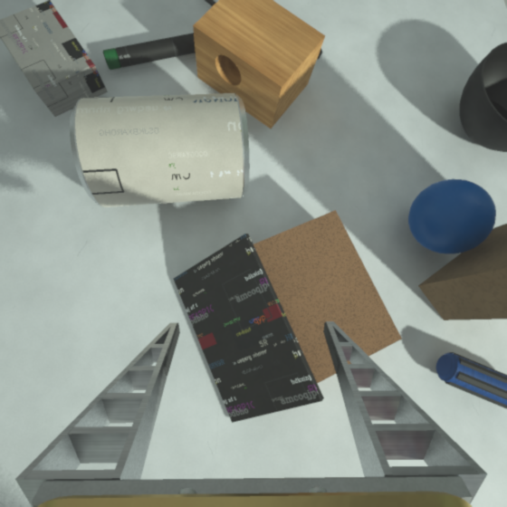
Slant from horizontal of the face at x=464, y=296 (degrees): 90°
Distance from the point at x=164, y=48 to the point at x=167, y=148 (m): 0.143 m
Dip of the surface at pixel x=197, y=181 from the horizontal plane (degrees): 64°
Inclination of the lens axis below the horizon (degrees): 76°
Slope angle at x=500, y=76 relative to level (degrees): 63°
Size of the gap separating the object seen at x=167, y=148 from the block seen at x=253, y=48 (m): 0.026 m
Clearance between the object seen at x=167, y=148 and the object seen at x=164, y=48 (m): 0.068 m
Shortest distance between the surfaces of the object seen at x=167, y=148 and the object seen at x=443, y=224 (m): 0.133 m
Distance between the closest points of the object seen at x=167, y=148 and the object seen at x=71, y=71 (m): 0.041 m
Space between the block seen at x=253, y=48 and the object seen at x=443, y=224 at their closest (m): 0.135 m
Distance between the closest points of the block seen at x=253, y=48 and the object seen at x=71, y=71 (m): 0.080 m
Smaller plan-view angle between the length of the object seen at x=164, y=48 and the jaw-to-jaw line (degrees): 19°
